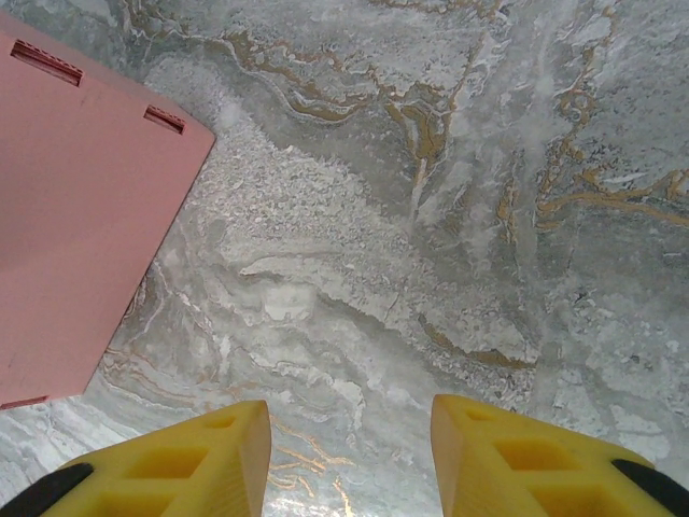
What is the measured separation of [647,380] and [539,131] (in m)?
0.08

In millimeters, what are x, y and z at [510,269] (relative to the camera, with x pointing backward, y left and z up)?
(-139, -54, -4)

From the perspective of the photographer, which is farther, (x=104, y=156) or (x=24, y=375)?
(x=24, y=375)

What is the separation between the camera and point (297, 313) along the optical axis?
0.558ft

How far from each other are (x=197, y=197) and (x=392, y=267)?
102 millimetres

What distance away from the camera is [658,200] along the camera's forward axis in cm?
12.3

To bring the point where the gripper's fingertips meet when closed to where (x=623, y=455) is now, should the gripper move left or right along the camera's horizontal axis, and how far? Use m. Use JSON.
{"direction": "right", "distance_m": 0.042}

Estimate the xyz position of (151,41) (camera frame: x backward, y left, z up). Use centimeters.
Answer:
(-22.3, 10.4, 11.6)

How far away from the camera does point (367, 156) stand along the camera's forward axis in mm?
164

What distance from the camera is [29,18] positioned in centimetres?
27.3

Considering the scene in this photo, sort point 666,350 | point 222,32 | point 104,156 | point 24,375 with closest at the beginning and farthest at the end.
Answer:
point 666,350
point 104,156
point 24,375
point 222,32

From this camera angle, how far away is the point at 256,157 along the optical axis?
18.6 cm

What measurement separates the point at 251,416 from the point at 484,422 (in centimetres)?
4.4

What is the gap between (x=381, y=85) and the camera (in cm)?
16.4

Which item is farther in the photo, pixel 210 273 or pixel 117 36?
pixel 117 36

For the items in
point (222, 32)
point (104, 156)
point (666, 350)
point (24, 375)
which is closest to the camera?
point (666, 350)

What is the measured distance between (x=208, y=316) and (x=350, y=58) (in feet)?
0.41

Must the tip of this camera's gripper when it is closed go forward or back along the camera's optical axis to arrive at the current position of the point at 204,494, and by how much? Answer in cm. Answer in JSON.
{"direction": "back", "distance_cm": 3.6}

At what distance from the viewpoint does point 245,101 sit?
0.19 m

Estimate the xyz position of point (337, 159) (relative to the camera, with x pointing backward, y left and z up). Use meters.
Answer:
(-0.169, 0.003, 0.040)

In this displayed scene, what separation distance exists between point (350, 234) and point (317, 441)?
8.1 centimetres

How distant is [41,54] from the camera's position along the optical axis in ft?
0.41

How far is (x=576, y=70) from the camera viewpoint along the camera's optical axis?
0.14 metres

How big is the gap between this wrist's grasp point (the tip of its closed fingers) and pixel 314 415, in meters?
0.07

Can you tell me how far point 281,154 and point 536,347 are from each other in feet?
0.41

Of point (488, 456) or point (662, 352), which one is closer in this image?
point (488, 456)

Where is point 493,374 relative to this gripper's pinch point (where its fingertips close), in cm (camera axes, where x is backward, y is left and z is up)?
(-4.4, -4.8, -0.3)
